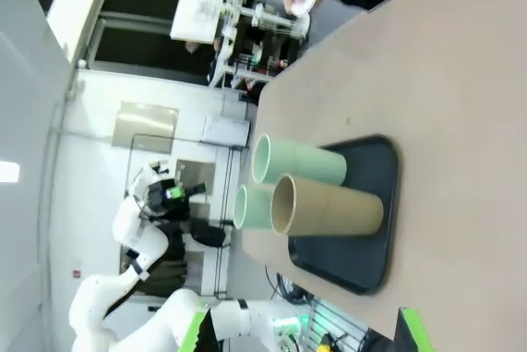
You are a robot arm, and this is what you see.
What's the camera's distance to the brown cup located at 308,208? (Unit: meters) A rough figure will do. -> It's about 0.44 m away.
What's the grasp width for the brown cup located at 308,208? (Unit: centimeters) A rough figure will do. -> That'd be about 7 cm.
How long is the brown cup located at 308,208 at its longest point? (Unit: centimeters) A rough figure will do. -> I'd guess 17 cm.
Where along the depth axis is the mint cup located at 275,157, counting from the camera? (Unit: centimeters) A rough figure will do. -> Close to 53 cm.
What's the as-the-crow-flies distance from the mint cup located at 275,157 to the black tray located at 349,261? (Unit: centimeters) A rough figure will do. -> About 22 cm.
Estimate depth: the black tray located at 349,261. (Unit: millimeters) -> Estimated at 580 mm.
